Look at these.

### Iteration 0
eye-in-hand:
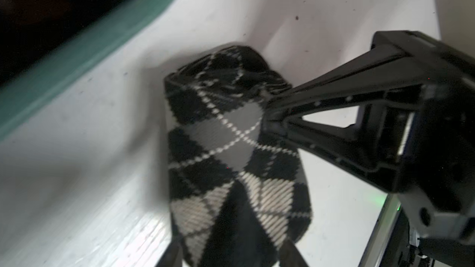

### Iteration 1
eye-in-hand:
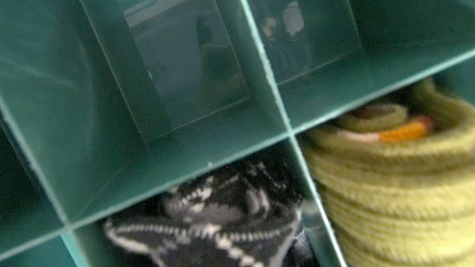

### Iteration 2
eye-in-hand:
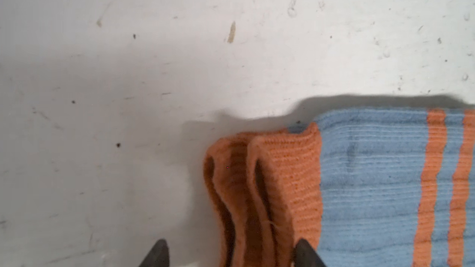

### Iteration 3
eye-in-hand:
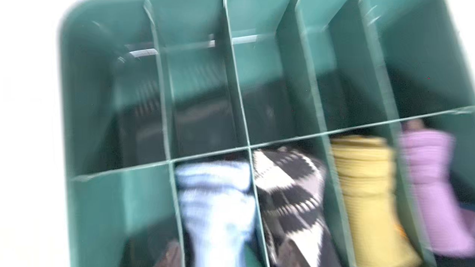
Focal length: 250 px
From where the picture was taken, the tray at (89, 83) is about 0.207 m away.
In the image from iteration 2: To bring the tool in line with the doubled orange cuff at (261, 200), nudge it right.
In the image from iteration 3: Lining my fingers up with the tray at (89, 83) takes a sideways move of 0.112 m left.
